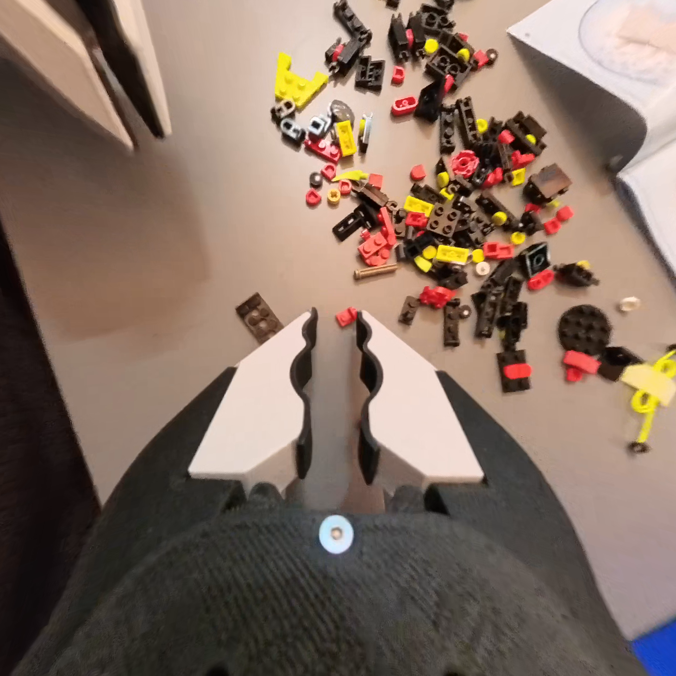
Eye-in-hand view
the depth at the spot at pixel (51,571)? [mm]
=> It's roughly 132 millimeters from the lens.
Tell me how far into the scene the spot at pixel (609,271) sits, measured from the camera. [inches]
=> Estimated at 7.0 inches.
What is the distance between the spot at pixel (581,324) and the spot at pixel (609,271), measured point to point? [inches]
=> I get 1.7 inches.
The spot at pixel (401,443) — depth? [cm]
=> Maybe 7.0 centimeters.
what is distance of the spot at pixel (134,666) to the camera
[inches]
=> Roughly 1.5 inches.
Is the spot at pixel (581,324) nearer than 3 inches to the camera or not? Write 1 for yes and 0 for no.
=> 0
